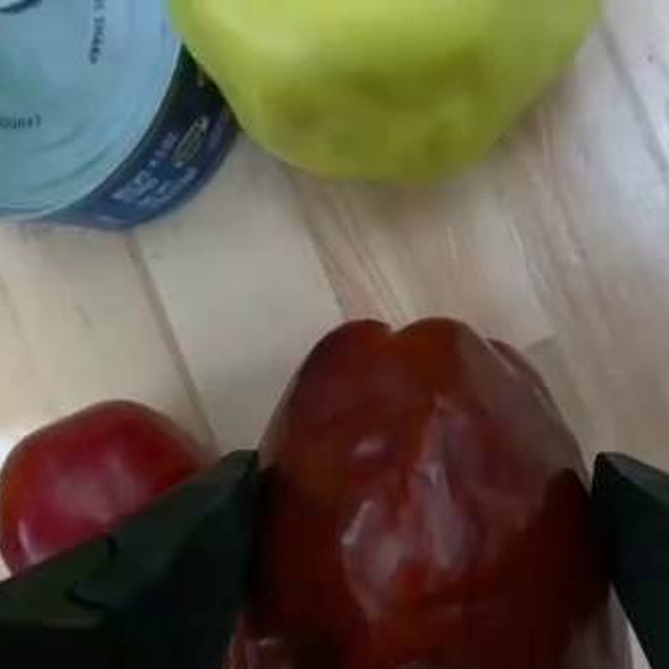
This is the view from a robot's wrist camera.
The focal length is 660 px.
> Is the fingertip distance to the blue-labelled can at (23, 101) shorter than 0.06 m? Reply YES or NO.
NO
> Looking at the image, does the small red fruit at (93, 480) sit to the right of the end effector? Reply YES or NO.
NO
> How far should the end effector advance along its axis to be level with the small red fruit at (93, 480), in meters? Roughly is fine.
approximately 0.02 m
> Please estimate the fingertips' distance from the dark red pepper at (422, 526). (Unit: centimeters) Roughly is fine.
approximately 2 cm
